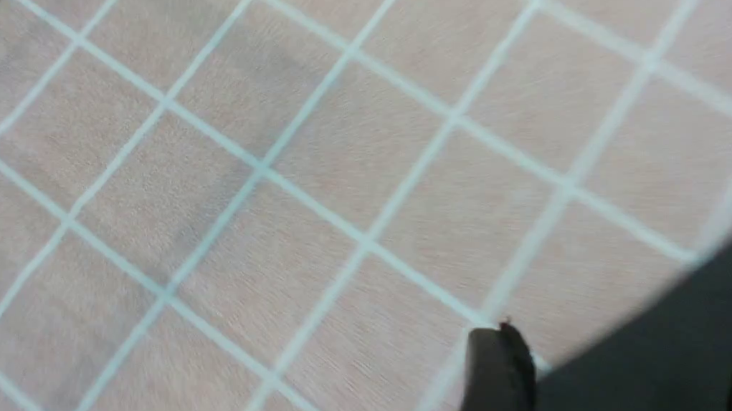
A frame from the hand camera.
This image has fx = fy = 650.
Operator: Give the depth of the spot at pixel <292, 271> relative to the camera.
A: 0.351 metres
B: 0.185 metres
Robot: B
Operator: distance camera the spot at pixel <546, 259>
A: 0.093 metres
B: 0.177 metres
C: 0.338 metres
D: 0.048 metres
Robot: B
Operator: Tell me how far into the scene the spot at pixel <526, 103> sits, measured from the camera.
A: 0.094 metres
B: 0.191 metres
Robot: B
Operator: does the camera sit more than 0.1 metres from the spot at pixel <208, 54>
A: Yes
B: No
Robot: A
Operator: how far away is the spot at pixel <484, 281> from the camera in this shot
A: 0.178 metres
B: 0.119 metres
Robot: A
